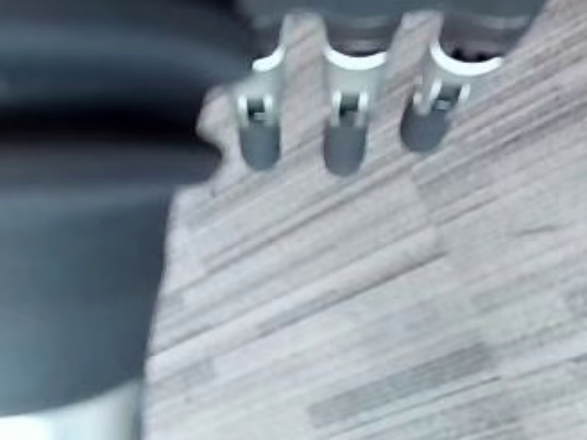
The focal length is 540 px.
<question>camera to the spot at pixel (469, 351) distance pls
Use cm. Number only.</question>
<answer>53.6</answer>
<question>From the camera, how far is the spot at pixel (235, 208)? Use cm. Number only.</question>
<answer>61.4</answer>
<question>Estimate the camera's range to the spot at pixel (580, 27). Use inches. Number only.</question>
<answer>20.6</answer>
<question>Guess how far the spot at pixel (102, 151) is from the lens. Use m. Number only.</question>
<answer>0.055</answer>
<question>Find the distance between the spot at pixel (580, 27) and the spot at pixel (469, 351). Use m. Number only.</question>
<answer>0.309</answer>
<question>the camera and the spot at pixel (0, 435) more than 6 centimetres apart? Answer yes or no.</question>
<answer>Yes</answer>
